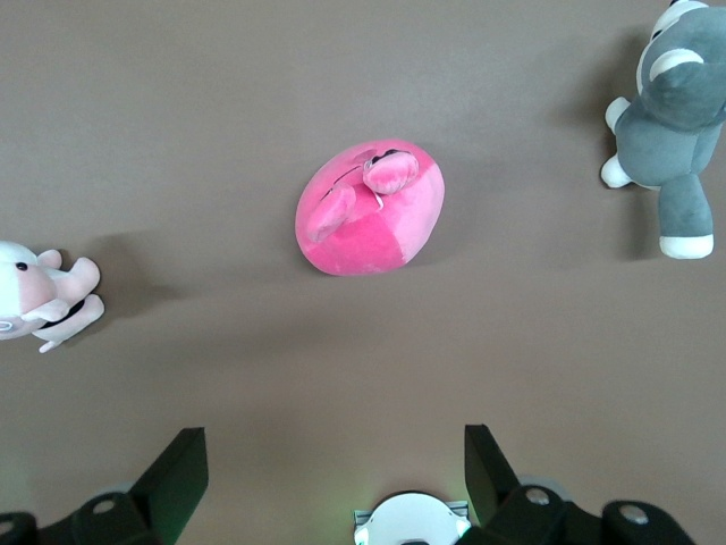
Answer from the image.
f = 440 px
Am I, at my fingertips, closer than 20 centimeters to the pink toy seen at [369, 209]?
a: Yes
b: No
-> b
